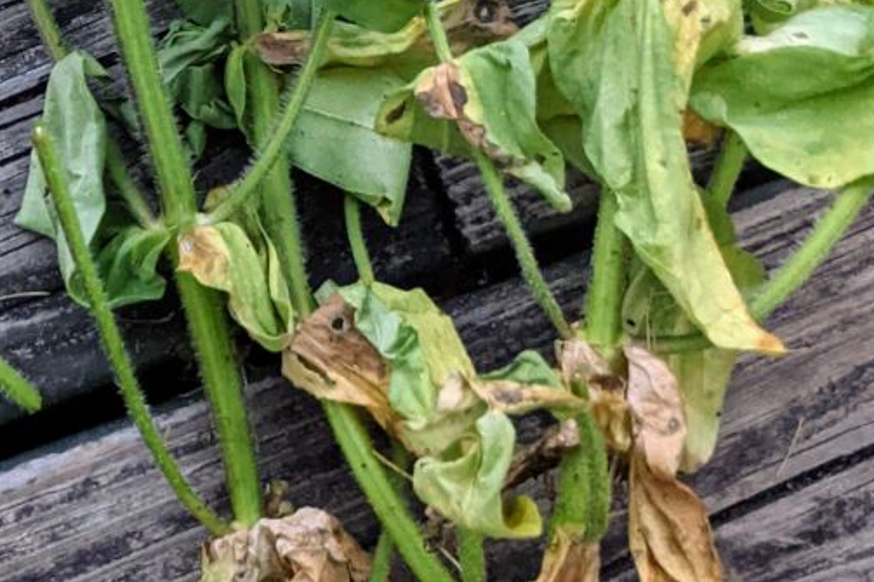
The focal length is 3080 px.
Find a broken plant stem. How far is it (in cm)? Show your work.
Pixel: (115, 337)
Edge pixels: (37, 127), (212, 535)
Size in pixels = √((212 - 37)² + (535 - 127)²) = 444 px
True size ≈ 8.7 cm
Distance from the camera = focal length × true size / size in pixels = 3080 × 8.7 / 444 = 60.4 cm
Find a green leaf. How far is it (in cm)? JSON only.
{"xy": [648, 138], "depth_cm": 55.5}
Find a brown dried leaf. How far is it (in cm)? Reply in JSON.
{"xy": [301, 581], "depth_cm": 60.1}
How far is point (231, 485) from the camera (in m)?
0.621
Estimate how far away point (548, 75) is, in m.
0.581
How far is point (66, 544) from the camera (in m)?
0.634
